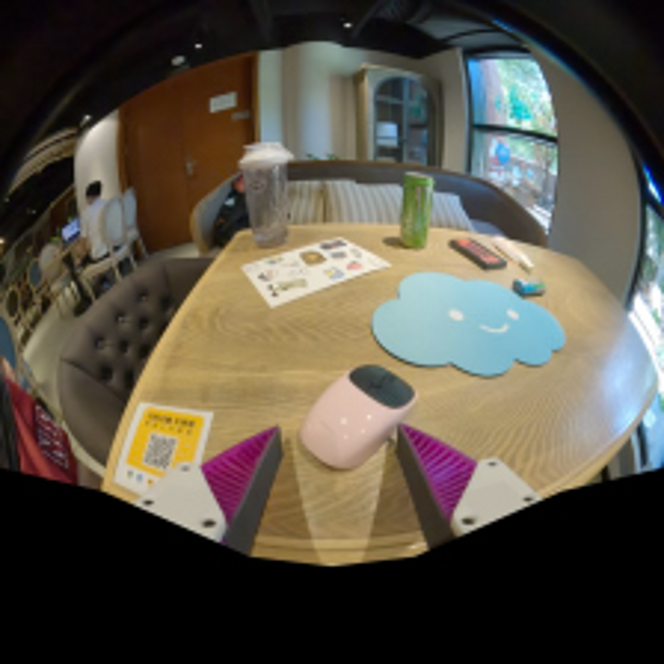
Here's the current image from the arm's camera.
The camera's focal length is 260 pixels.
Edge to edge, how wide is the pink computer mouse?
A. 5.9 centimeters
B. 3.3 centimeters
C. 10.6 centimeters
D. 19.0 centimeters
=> A. 5.9 centimeters
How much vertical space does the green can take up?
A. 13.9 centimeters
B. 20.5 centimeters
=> A. 13.9 centimeters
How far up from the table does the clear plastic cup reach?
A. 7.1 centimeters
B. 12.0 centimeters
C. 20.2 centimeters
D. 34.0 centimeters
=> C. 20.2 centimeters
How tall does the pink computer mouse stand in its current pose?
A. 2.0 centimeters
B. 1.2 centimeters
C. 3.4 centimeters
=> C. 3.4 centimeters
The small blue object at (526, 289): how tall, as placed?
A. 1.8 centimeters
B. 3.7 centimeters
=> A. 1.8 centimeters
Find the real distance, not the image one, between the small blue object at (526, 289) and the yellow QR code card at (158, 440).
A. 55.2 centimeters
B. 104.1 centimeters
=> A. 55.2 centimeters
